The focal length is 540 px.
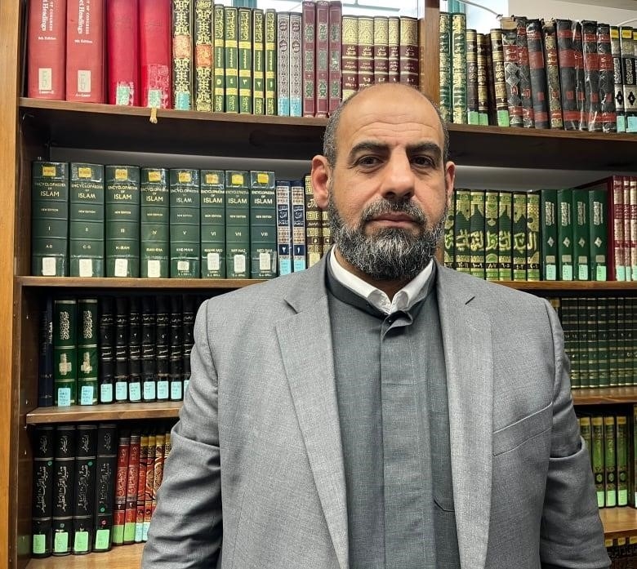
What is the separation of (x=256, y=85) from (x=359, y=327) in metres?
0.79

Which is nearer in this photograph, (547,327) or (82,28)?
(547,327)

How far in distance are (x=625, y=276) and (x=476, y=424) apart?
1.01 metres

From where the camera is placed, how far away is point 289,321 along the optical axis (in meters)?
1.04

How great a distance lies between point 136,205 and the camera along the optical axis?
1427 mm

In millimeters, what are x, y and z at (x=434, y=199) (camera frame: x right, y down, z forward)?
(233, -170, 1082)

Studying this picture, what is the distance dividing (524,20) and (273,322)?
122 cm

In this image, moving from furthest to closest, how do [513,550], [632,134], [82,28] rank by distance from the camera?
[632,134], [82,28], [513,550]

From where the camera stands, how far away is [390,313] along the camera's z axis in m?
1.02

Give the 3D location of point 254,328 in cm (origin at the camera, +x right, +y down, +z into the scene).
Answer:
(-12, 9, 104)

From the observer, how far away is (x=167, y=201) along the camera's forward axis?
1.45 m

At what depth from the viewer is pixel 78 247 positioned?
138cm

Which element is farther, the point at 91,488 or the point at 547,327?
the point at 91,488

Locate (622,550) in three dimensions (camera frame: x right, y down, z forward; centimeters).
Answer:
(95, 83, 169)

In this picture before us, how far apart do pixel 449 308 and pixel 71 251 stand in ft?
3.13

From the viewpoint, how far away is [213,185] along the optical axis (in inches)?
57.8

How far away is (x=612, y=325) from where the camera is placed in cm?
172

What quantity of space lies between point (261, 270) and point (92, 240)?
44cm

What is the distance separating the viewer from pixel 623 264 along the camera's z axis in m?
1.65

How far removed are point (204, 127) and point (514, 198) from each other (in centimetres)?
93

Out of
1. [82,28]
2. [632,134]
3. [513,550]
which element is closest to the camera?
[513,550]

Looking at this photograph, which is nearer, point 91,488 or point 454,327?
point 454,327

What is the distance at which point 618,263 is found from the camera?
1642mm
